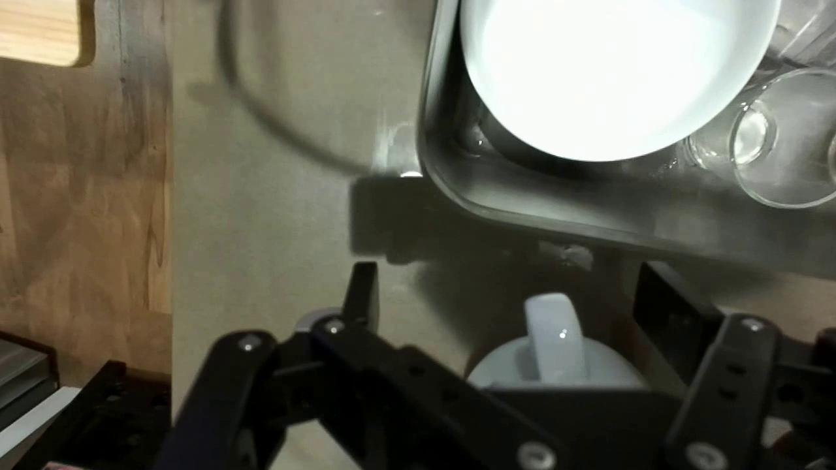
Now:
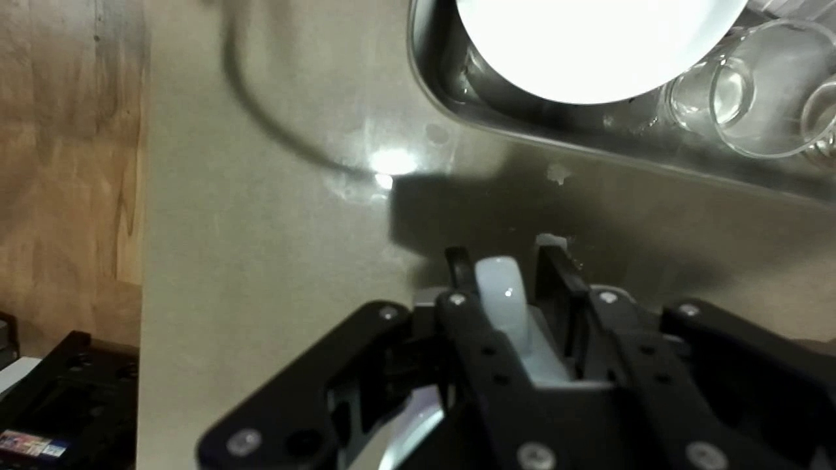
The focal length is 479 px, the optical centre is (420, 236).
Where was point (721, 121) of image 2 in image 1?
[741, 162]
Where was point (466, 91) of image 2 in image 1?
[481, 143]
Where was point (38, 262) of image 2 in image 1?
[74, 295]
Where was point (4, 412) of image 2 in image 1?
[46, 444]
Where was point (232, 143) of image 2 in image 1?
[252, 241]
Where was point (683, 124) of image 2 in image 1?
[703, 166]
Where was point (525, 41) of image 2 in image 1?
[537, 101]
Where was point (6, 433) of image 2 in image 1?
[49, 465]
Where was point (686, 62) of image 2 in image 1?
[703, 117]
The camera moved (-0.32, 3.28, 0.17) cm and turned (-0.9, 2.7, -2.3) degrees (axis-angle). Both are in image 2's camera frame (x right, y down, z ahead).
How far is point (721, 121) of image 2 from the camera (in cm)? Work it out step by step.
Same point in image 1: (741, 162)
Lens distortion: small
With the camera's turn undone = (741, 162) rotated by (0.9, -2.7, 2.3) degrees = (713, 169)
Disparity in y = 169 - 121 = 48 px
Pixels from centre = 169 - 236 = -67 px
Depth = (focal length * move down - pixels from centre * move ahead) / disparity = (479 * 3.28 - (-67) * 0.17) / 48 = (1571.12 - (-11.39)) / 48 = 1582.51 / 48 = 33.0 cm
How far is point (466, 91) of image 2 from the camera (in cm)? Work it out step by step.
Same point in image 1: (481, 143)
Lens distortion: small
With the camera's turn undone = (481, 143) rotated by (0.9, -2.7, 2.3) degrees = (462, 138)
Disparity in y = 138 - 91 = 47 px
Pixels from centre = 138 - 236 = -98 px
Depth = (focal length * move down - pixels from centre * move ahead) / disparity = (479 * 3.28 - (-98) * 0.17) / 47 = (1571.12 - (-16.66)) / 47 = 1587.78 / 47 = 33.8 cm
